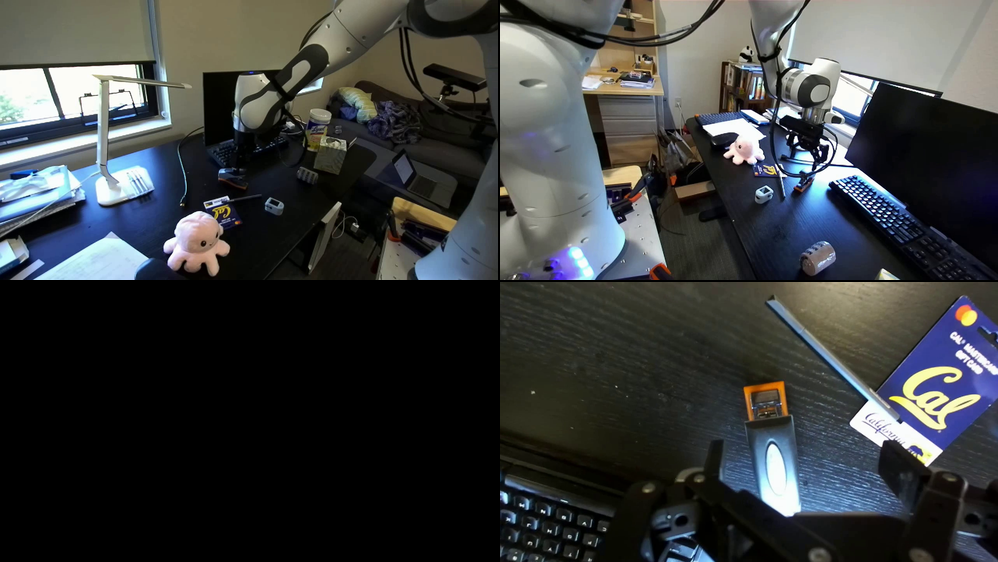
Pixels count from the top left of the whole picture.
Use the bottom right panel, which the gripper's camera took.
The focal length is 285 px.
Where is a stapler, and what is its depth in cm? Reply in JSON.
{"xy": [772, 457], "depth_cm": 18.7}
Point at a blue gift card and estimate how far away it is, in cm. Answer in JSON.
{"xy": [931, 387], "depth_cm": 25.0}
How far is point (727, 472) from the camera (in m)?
0.287
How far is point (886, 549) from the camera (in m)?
0.082
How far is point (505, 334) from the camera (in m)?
0.240
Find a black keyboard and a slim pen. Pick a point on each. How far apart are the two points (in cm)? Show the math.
Black keyboard: pixel (551, 531), depth ~ 27.0 cm
Slim pen: pixel (830, 358), depth ~ 23.7 cm
Gap across the image ~ 29.9 cm
Depth gap = 27.0 - 23.7 = 3.3 cm
Distance = sqrt(gap across the image**2 + depth gap**2) = sqrt(29.9**2 + 3.3**2) = 30.1 cm
